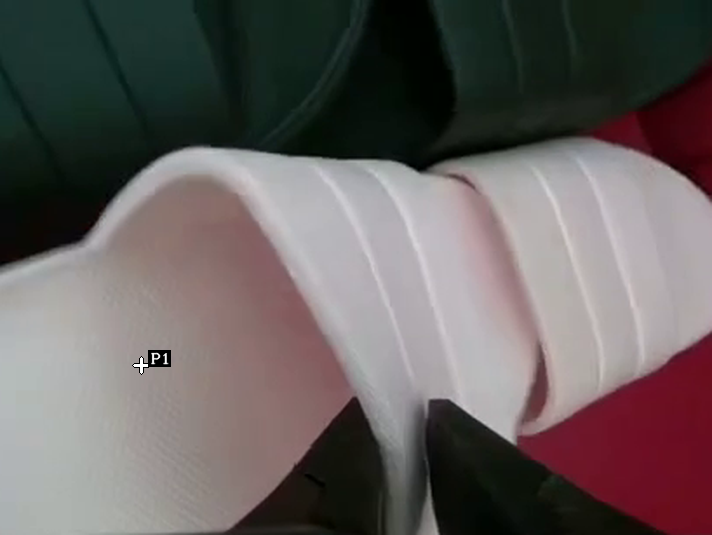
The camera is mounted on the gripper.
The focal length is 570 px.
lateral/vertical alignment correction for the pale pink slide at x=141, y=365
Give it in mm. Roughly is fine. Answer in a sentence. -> 58 mm left and 2 mm up should do it.
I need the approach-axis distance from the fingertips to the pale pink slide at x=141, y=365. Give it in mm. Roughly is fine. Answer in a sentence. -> That'd be 19 mm.
